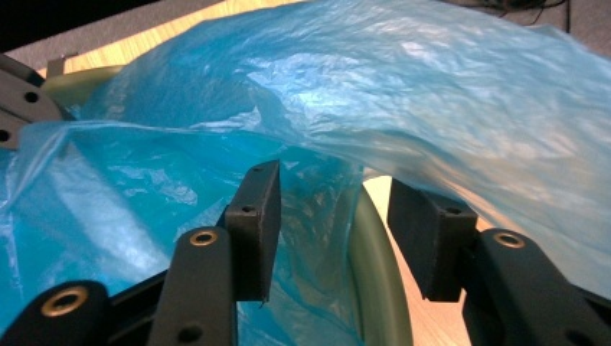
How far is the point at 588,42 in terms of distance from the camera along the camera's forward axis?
4.007 ft

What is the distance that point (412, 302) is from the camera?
27.5cm

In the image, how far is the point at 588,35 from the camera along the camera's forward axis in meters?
1.237

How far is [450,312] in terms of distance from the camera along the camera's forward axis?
270 millimetres

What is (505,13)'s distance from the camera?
1.303 meters

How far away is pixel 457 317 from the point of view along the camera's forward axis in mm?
268

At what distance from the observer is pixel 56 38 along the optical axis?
115.6 cm

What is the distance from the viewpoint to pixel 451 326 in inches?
10.43

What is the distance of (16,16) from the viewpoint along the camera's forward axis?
1.041 metres
